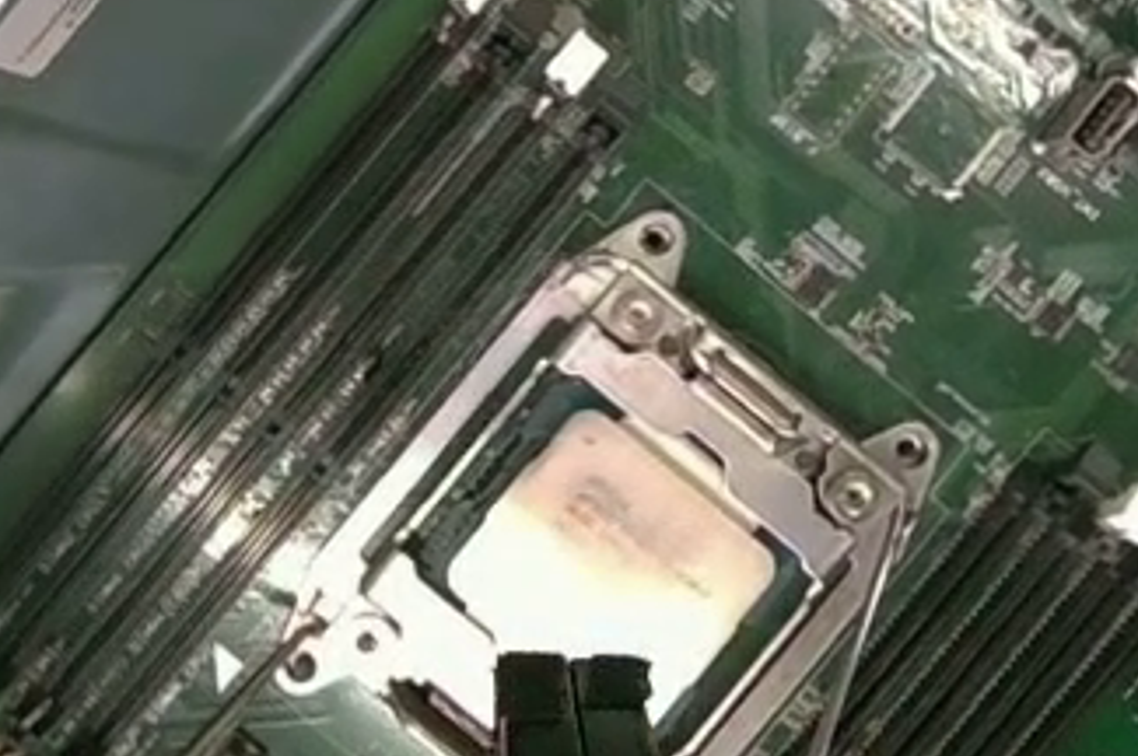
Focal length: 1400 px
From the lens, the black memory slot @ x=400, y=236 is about 23 cm away.
